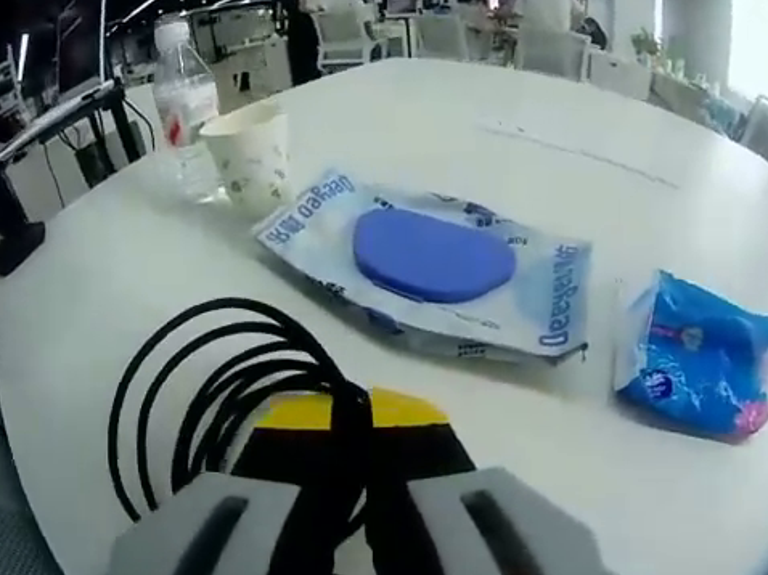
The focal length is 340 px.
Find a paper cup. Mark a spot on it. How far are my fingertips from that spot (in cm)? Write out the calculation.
Where the fingertips would meet: pixel (380, 385), depth ≈ 12.8 cm
Paper cup: pixel (245, 140), depth ≈ 23.1 cm
Forward = object depth − fingertip depth = 23.1 − 12.8 = 10.3 cm
Right of the fingertips ≈ -9.0 cm
Down from the fingertips ≈ -13.3 cm
Total distance = √(forward² + right² + down²) = √(10.3² + (-9.0)² + (-13.3)²) = 19.1 cm
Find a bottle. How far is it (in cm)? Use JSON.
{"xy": [183, 84], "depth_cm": 24.5}
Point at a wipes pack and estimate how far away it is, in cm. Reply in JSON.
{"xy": [531, 317], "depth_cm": 15.7}
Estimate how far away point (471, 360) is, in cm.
15.7
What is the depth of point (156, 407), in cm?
14.6
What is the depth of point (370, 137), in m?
0.404
